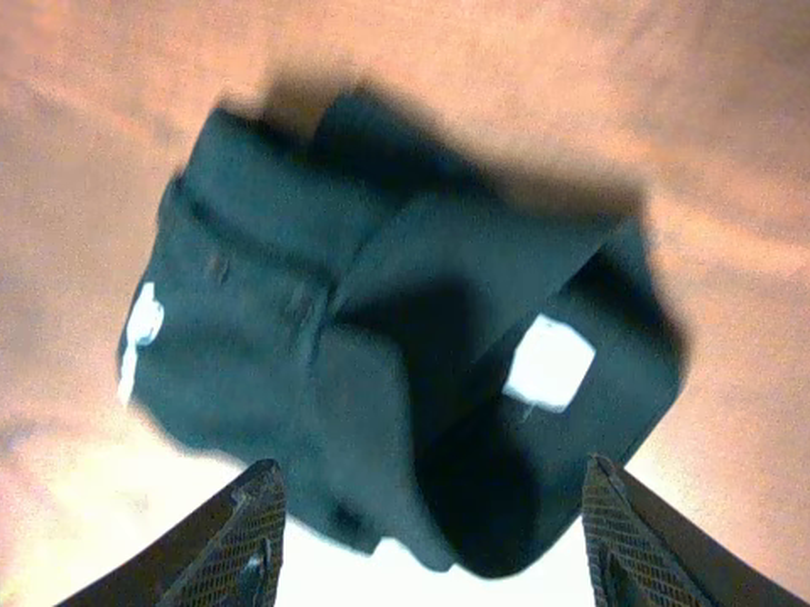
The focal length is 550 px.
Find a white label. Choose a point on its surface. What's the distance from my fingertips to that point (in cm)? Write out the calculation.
Where the fingertips would meet: pixel (429, 502), depth ≈ 9.5 cm
White label: pixel (554, 353), depth ≈ 21.2 cm
Forward = object depth - fingertip depth = 21.2 - 9.5 = 11.7 cm
Right of the fingertips ≈ 4.8 cm
Down from the fingertips ≈ -1.5 cm
Total distance = √(forward² + right² + down²) = √(11.7² + 4.8² + (-1.5)²) = 12.7 cm
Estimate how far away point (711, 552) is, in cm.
6.3
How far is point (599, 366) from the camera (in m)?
0.210
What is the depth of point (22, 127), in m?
0.320
